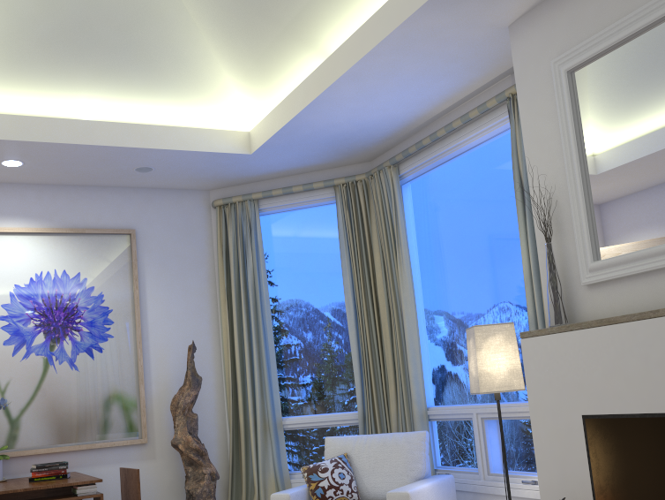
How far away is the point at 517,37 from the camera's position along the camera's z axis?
3547 mm

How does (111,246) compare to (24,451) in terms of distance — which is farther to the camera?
(111,246)

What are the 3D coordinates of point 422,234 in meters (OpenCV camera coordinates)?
(0.57, -0.10, 4.99)

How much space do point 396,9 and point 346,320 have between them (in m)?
2.42

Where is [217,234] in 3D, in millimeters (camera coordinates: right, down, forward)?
(-828, -111, 5594)

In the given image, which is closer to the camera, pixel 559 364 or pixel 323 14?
pixel 559 364

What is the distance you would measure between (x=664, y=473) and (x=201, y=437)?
3121mm

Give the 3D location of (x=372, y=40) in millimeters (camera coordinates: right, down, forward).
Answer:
(183, -964, 3674)

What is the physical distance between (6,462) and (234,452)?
4.89 ft

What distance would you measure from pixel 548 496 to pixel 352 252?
8.03 feet

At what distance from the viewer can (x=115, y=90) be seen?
15.1 feet

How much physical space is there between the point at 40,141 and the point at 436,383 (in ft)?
9.04

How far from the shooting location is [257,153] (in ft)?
16.4

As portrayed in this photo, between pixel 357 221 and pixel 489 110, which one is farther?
pixel 357 221

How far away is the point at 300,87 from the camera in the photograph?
4.36 m

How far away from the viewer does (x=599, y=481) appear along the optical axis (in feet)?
9.85

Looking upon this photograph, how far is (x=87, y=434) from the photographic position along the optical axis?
495 cm

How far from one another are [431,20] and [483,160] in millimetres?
1194

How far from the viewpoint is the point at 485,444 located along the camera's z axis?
14.2ft

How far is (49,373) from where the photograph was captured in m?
4.93

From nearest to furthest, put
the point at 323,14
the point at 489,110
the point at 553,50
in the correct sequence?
the point at 553,50
the point at 323,14
the point at 489,110

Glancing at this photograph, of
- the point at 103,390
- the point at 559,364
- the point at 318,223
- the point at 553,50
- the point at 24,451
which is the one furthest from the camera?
the point at 318,223

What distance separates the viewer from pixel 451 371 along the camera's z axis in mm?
4711
